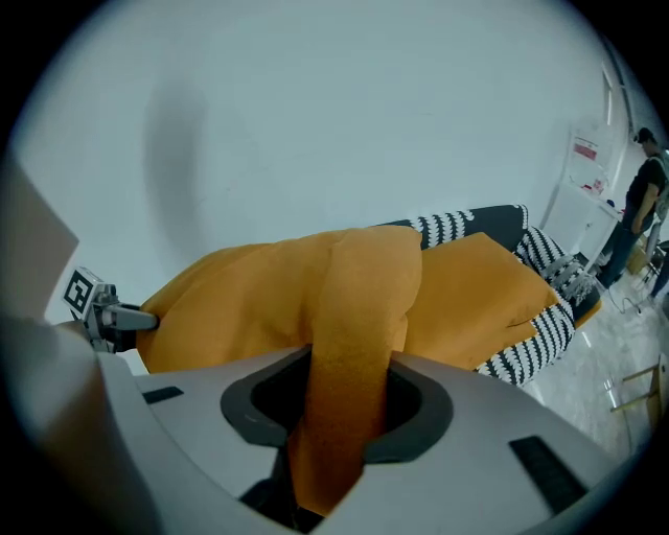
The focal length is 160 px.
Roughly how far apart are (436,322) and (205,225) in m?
0.820

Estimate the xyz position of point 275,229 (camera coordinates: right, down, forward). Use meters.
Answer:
(-0.229, -0.147, 0.562)

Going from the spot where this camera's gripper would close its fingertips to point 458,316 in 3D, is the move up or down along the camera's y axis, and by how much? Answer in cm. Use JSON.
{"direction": "down", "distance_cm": 5.6}

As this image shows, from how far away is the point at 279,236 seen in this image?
0.583 meters

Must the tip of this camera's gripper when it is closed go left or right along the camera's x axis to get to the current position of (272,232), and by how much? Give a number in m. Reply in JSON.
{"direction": "left", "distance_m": 0.237}

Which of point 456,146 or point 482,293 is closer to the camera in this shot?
point 482,293

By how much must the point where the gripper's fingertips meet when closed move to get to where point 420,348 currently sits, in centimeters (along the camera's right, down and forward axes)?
(18.8, 11.9, 18.8)

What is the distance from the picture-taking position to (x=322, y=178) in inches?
18.35

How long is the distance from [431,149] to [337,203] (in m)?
0.383

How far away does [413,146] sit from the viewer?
0.412 metres

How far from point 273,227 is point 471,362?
719 mm

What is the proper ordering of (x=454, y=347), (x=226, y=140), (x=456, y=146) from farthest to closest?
(x=456, y=146), (x=226, y=140), (x=454, y=347)

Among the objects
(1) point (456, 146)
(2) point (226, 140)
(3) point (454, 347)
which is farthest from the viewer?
(1) point (456, 146)

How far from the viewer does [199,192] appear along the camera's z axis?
0.425 m

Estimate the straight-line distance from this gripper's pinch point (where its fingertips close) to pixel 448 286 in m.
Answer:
0.390

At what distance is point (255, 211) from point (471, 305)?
27.74 inches

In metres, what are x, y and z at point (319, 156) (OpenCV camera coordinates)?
(-0.052, -0.344, 0.422)

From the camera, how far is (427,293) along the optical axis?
37.3cm

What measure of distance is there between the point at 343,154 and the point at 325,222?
23.9 centimetres

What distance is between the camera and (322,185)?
1.576ft

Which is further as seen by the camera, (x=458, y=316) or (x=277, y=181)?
(x=277, y=181)

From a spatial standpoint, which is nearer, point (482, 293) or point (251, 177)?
point (482, 293)

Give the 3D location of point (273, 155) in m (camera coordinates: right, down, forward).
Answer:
(-0.192, -0.346, 0.402)

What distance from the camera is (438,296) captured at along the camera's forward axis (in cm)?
35.4

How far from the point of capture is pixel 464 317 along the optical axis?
292 mm

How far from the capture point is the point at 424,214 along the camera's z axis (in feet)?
1.879

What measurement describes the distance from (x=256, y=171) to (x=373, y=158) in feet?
1.232
